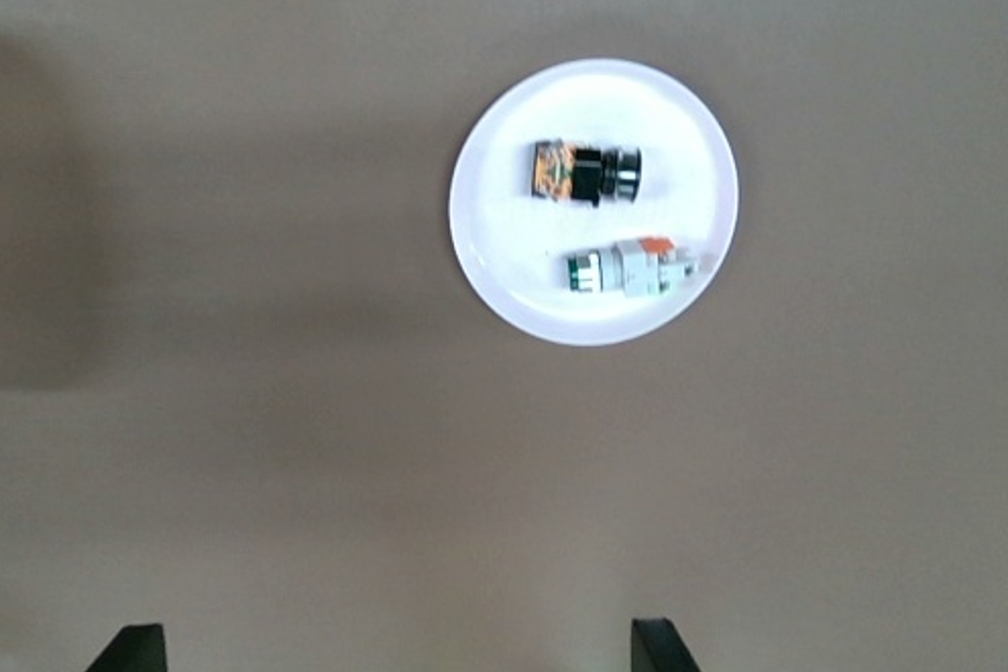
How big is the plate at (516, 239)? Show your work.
Physical size ≈ 18.3 cm
Opposite edges: (451, 202), (738, 202)
Size in pixels = 738 - 451 = 287 px
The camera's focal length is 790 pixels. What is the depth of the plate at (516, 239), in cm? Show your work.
Distance from the camera = focal length · physical size / size in pixels = 790 · 18.3 / 287 = 50.4 cm
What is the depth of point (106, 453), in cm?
60.9
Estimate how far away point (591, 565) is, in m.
0.627
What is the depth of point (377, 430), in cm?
59.1
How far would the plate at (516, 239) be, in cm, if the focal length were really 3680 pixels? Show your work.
Distance from the camera = focal length · physical size / size in pixels = 3680 · 18.3 / 287 = 234.6 cm
